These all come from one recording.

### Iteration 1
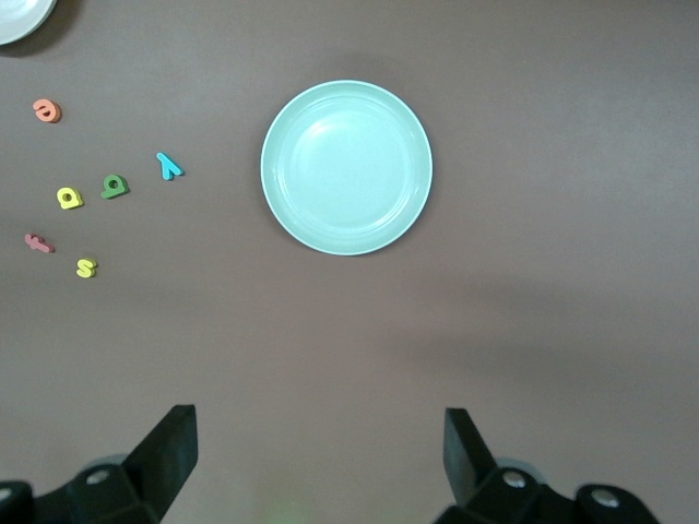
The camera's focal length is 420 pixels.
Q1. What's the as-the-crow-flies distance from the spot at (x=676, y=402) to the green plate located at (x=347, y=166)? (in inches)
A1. 21.5 inches


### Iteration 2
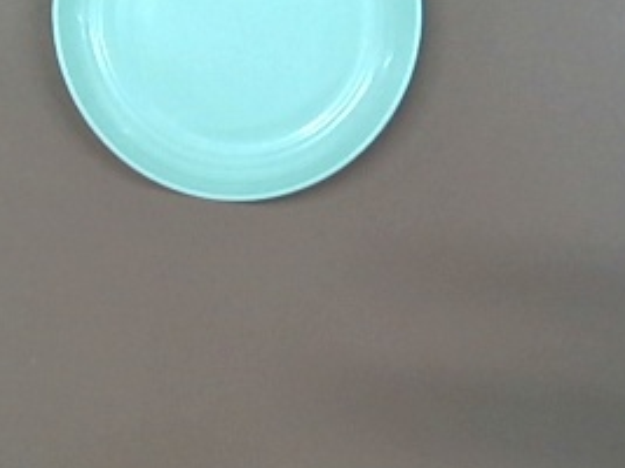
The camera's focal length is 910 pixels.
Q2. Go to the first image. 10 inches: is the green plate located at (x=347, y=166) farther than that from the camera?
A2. yes

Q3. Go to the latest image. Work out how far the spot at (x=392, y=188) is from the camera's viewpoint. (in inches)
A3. 21.1 inches

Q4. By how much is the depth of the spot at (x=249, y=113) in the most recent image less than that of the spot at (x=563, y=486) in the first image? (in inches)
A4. 3.6 inches

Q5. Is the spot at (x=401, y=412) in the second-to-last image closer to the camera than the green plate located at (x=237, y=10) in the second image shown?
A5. no

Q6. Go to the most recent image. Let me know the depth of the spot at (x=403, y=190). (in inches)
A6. 21.1 inches

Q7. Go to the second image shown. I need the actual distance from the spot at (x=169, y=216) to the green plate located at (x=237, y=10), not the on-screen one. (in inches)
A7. 5.0 inches

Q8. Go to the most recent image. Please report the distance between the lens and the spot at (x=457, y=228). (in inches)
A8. 21.4 inches

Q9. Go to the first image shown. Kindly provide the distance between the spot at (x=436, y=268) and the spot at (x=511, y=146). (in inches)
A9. 6.7 inches

